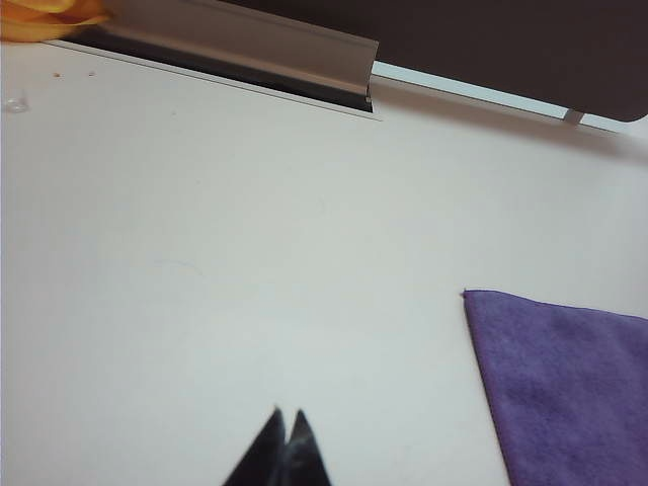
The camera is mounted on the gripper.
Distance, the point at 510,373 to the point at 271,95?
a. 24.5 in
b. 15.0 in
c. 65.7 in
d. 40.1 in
b.
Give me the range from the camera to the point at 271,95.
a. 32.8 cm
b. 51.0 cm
b.
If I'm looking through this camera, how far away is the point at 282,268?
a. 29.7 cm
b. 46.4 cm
a.
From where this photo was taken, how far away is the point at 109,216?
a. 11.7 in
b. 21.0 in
a.
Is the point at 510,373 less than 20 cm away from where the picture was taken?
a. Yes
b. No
b.
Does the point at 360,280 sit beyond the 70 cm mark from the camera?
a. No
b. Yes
a.
